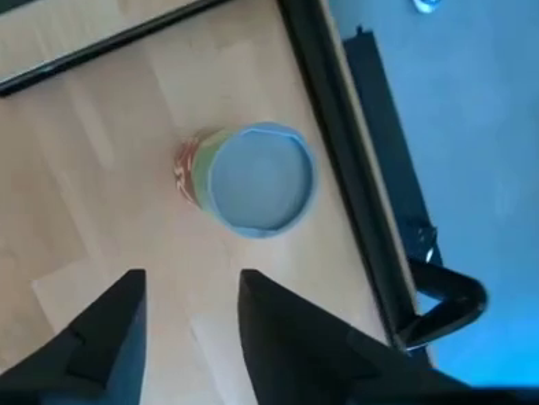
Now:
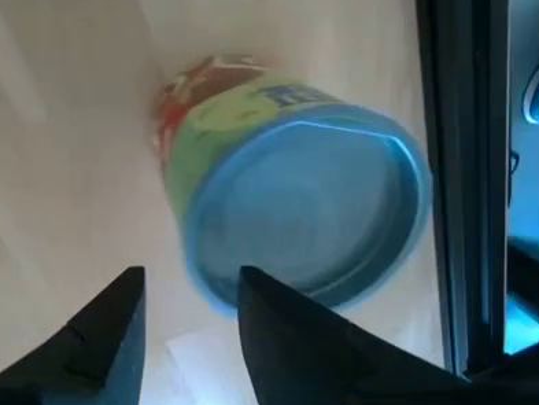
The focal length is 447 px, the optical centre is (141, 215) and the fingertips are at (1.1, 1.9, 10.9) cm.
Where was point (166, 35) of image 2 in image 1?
[179, 115]
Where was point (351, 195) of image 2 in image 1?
[284, 171]
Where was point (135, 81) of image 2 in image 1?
[163, 140]
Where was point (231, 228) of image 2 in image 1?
[222, 204]
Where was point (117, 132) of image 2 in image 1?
[155, 168]
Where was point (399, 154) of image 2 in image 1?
[298, 145]
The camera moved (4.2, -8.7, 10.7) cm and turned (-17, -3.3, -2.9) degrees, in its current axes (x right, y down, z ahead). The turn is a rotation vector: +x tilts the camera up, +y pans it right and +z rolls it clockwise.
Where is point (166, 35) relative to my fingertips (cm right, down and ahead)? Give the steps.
Same point in image 1: (179, 115)
Lens distortion: small
Corrected for the turn = (179, 115) rotated by (17, 3.3, 2.9) degrees = (221, -37)
Parallax in y = -37 - 35 = -72 px
Pixels from centre = -37 - 215 = -252 px
Depth = (focal length · move down - pixels from centre · move ahead) / parallax = (447 · (-8.7) - (-252) · 10.7) / (-72) = (-3888.9 - (-2696.4)) / (-72) = -1192.5 / (-72) = 16.6 cm
Right of the camera = (x - centre x) · depth / focal length = (166 - 141) · 16.6 / 447 = 0.9 cm
Down from the camera = (y - centre y) · depth / focal length = (35 - 215) · 16.6 / 447 = -6.7 cm
From the fingertips = (right, down, depth) - fingertips = (0.9, -6.7, 16.6) - (1.1, 1.9, 10.9) = (-0.2, -8.6, 5.7) cm
Would closing now pinch that exact spot? no
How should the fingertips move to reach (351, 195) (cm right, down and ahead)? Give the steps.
Same point in image 1: (284, 171)
Lens distortion: small
Corrected for the turn = (284, 171) rotated by (17, 3.3, 2.9) degrees = (331, 35)
Parallax in y = 35 - 195 = -160 px
Pixels from centre = 35 - 215 = -180 px
Depth = (focal length · move down - pixels from centre · move ahead) / parallax = (447 · (-8.7) - (-180) · 10.7) / (-160) = (-3888.9 - (-1926)) / (-160) = -1962.9 / (-160) = 12.3 cm
Right of the camera = (x - centre x) · depth / focal length = (351 - 141) · 12.3 / 447 = 5.8 cm
Down from the camera = (y - centre y) · depth / focal length = (195 - 215) · 12.3 / 447 = -0.6 cm
From the fingertips = (right, down, depth) - fingertips = (5.8, -0.6, 12.3) - (1.1, 1.9, 10.9) = (4.7, -2.5, 1.4) cm
Would closing now pinch that exact spot? no
